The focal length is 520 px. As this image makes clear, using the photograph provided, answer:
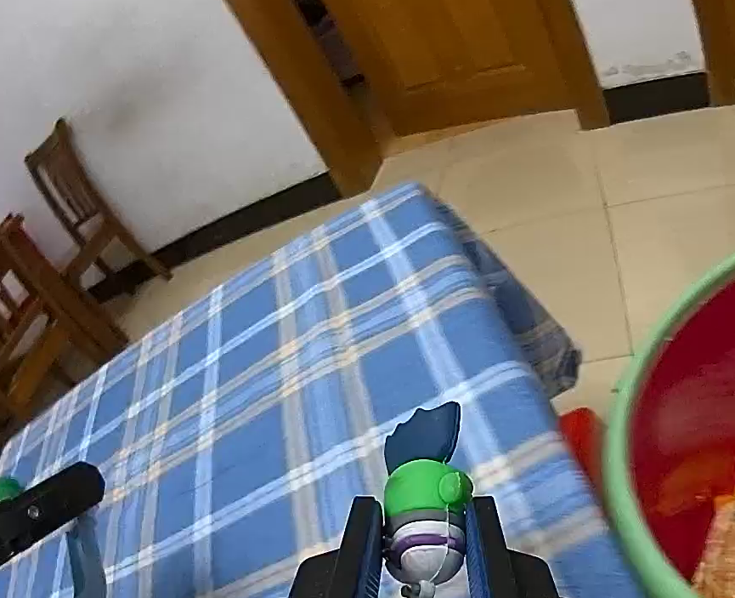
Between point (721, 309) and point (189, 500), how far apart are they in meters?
0.329

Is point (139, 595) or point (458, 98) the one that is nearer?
point (139, 595)

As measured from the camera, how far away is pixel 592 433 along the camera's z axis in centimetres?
27.3

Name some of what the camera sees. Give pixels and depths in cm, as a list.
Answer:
- toy-like brush [425, 519]: 10.7 cm
- bin [627, 468]: 20.3 cm

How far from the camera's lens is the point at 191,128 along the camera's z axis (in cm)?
189.0

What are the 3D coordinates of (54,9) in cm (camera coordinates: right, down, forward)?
(-126.0, -118.9, 158.6)

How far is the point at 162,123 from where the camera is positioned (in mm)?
1893

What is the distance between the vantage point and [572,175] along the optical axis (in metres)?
1.375

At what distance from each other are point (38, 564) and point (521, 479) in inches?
14.39

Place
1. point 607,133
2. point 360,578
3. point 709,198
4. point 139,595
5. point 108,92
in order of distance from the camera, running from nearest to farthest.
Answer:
point 360,578
point 139,595
point 709,198
point 607,133
point 108,92

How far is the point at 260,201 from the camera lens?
6.776 feet

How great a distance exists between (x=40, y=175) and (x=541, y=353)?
245.6 centimetres

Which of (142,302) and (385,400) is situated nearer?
(385,400)

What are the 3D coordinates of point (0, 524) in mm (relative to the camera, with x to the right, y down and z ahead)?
(-115, 62, 121)

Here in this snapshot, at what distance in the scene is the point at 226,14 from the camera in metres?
1.548

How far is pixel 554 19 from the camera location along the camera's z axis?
4.412 feet

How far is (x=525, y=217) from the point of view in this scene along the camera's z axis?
52.11 inches

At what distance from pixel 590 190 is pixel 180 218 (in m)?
1.677
